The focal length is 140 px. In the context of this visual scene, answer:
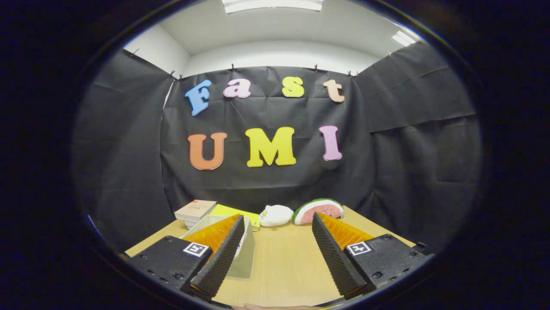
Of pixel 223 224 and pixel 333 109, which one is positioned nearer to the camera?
pixel 223 224

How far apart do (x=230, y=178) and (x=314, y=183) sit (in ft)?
2.00

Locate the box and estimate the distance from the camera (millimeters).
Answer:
(242, 254), 284 millimeters

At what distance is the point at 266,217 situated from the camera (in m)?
0.65

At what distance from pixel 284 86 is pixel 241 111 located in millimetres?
418

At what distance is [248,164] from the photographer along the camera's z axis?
3.088 feet

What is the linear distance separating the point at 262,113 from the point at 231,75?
0.52 m

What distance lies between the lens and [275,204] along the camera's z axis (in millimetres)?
955

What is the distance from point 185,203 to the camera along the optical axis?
0.87m

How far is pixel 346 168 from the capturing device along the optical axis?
3.354 ft

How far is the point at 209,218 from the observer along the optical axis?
477 mm

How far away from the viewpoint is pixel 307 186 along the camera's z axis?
98.6cm

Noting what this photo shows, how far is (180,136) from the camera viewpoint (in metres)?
0.86

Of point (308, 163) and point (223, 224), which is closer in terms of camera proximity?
point (223, 224)

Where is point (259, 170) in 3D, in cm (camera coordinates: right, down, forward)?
(-13.3, 9.6, 95.2)

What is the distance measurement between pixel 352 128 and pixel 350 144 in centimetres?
16.0

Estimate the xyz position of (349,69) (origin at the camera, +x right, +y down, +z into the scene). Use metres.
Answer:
(0.750, -1.092, 1.025)

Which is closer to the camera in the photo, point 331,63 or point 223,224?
point 223,224
